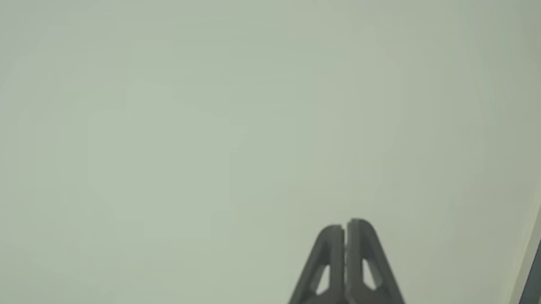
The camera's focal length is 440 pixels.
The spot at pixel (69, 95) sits 28.9 inches from the camera.
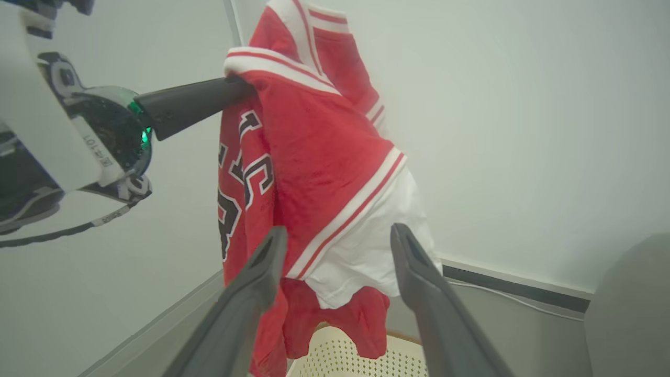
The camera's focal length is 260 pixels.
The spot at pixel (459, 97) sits 22.3 inches from the camera.
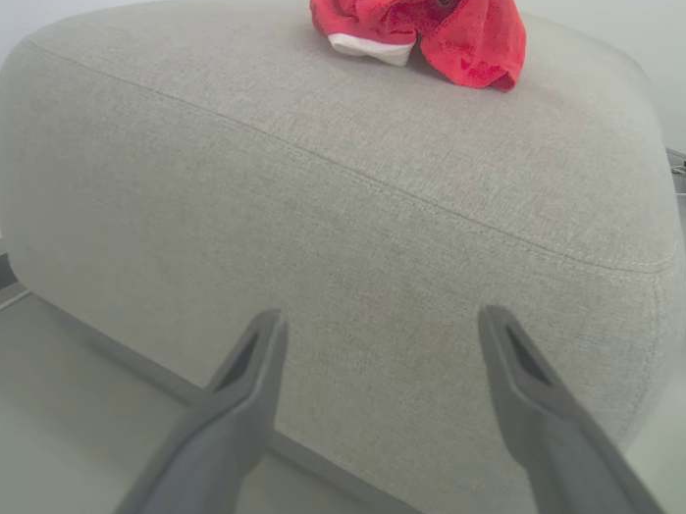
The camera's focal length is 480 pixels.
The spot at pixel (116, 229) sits 14.2 inches from the camera.
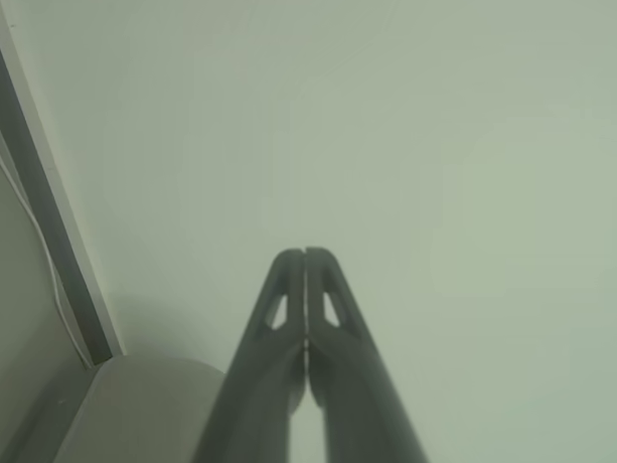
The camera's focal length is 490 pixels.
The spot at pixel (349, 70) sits 26.4 inches from the camera.
